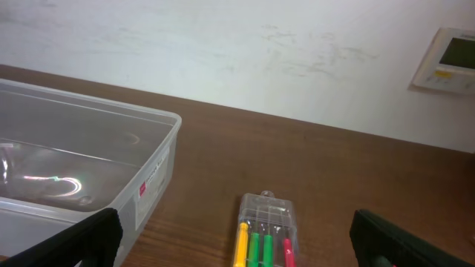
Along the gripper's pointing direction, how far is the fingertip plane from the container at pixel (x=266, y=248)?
119 mm
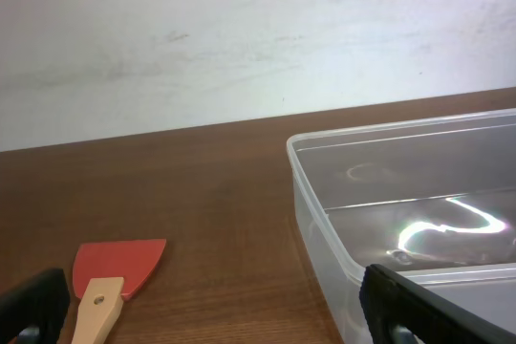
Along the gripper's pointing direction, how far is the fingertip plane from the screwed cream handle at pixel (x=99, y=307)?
119 mm
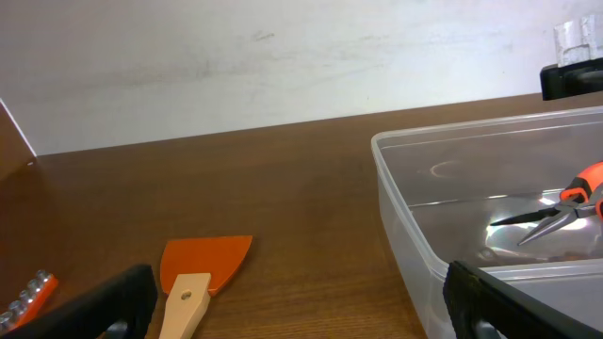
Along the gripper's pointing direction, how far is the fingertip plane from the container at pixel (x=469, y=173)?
237 mm
